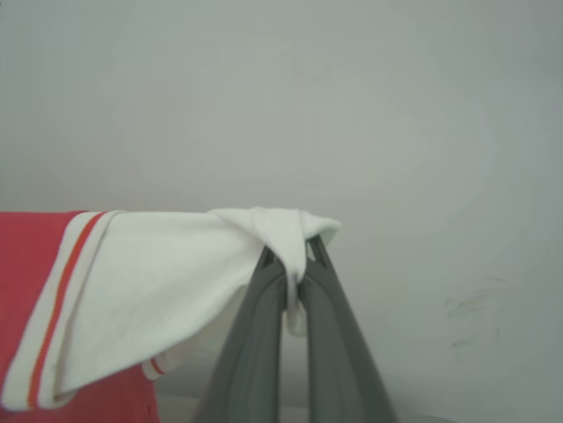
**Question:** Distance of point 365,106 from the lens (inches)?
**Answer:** 13.6 in.

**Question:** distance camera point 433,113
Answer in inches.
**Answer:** 13.6 in.

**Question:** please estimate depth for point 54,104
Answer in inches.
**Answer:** 14.2 in.

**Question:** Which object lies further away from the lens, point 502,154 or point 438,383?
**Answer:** Point 438,383.

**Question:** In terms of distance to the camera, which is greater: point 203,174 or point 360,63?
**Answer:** Point 203,174.

